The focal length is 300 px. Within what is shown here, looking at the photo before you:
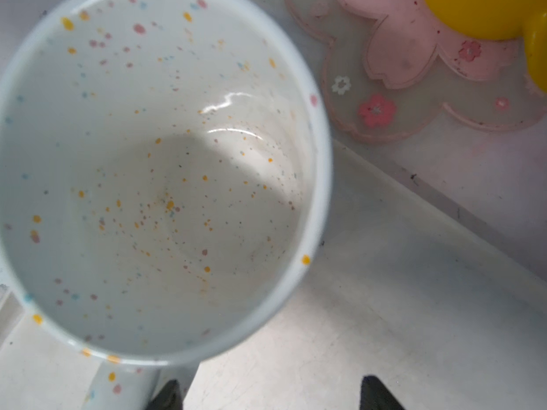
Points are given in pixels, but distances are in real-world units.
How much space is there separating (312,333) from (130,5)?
0.149m

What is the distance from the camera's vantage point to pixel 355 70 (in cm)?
16.7

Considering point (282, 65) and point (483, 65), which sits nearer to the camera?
point (282, 65)

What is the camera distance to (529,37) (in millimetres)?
135

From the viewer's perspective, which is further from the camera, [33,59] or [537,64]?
[537,64]

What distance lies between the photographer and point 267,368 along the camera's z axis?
157 mm

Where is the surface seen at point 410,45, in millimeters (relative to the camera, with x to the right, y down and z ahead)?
(73, -79, 165)

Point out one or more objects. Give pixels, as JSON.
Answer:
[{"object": "speckled cream cup", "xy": [157, 165]}]

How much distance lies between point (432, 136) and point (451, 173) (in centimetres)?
2.1

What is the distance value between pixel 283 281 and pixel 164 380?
0.164ft

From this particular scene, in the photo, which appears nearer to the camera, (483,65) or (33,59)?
(33,59)

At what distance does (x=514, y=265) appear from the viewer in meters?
0.152

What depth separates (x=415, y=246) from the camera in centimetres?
15.7

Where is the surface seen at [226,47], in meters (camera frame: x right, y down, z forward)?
(-0.014, -0.043, 0.090)

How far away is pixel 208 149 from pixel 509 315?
0.172m

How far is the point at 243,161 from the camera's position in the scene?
6.27 inches

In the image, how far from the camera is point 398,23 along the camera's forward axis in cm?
16.7

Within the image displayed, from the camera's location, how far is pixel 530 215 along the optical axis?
155 mm
